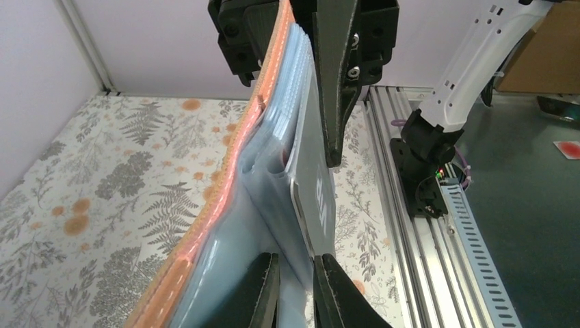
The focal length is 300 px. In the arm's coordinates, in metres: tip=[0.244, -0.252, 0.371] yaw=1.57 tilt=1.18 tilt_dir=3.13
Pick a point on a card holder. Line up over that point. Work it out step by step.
Card holder: at (219, 232)
Spot straight below the gripper: (296, 270)
Offset right in the image ≈ -0.016 m
Offset up in the image ≈ -0.008 m (as if seen from straight overhead; perspective puts the point's pixel above the landing spot)
Image right, in the arm's axes = (cos(yaw), sin(yaw)) = (cos(1.57), sin(1.57)) = (0.001, 1.000)
Image up, in the arm's axes = (-sin(yaw), cos(yaw)) = (-1.000, 0.001)
Move = offset right × image right + offset up × image up = -0.016 × (0.001, 1.000) + (-0.008) × (-1.000, 0.001) = (0.008, -0.016) m
Goal = tip + move = (0.244, -0.252) + (0.008, -0.016) = (0.252, -0.268) m
Length of the move = √(0.008² + (-0.016)²) = 0.018 m
Already lined up (within 0.02 m)? 0.018 < 0.02, so yes
